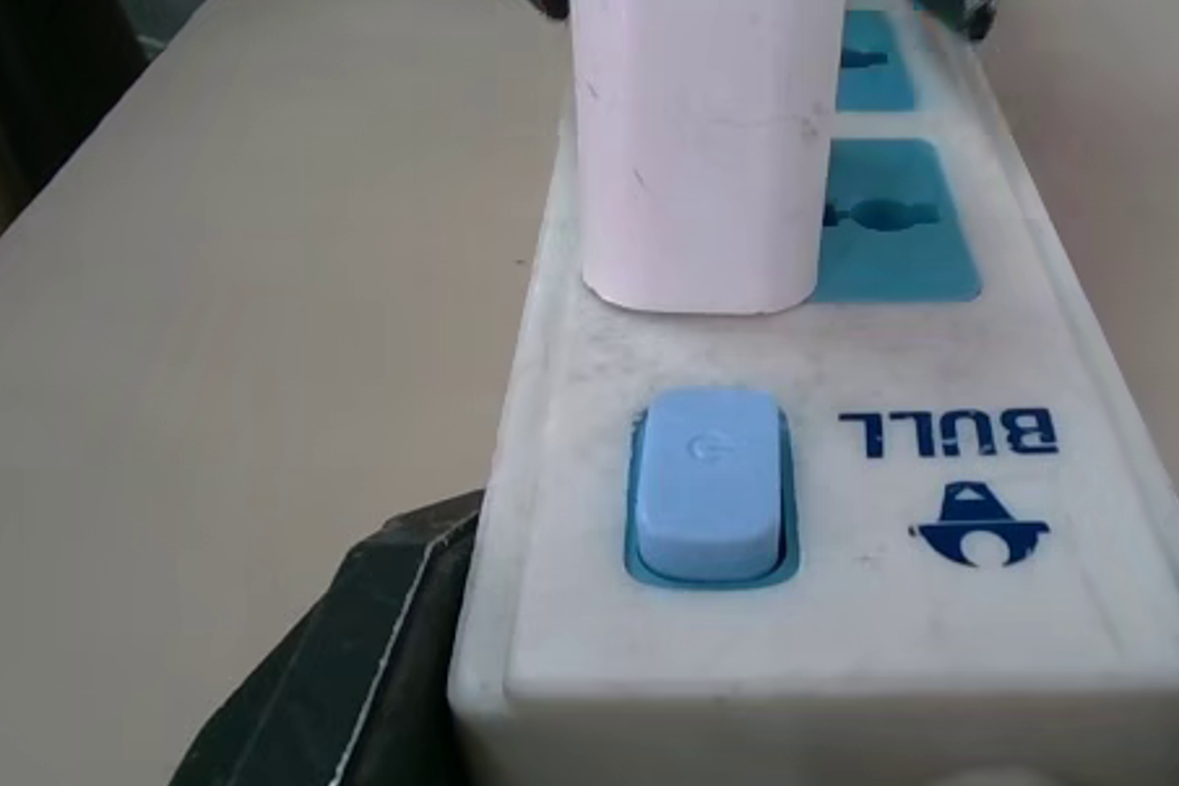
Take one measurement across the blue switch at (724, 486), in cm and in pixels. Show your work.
Actual size ≈ 1.2 cm
Edges: (631, 486), (789, 486)
Size in the image = 789 - 631 = 158 px
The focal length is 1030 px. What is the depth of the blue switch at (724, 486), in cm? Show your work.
Distance = focal length × actual size / size in the image = 1030 × 1.2 / 158 = 7.8 cm
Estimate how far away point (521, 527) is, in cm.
7.6
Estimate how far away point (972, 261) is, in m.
0.10
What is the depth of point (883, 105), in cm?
12.3
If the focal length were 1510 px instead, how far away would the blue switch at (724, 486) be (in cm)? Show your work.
Distance = focal length × actual size / size in the image = 1510 × 1.2 / 158 = 11.5 cm
